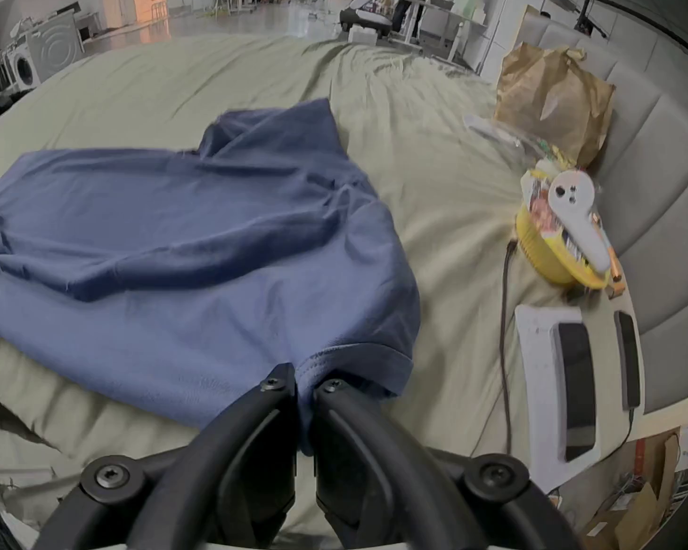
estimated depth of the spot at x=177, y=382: 0.150 m
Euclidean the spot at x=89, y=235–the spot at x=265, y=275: 0.202 m
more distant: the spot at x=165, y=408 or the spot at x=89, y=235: the spot at x=89, y=235
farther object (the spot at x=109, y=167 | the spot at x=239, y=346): the spot at x=109, y=167
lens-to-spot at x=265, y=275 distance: 0.209 m
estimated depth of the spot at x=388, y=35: 2.546 m
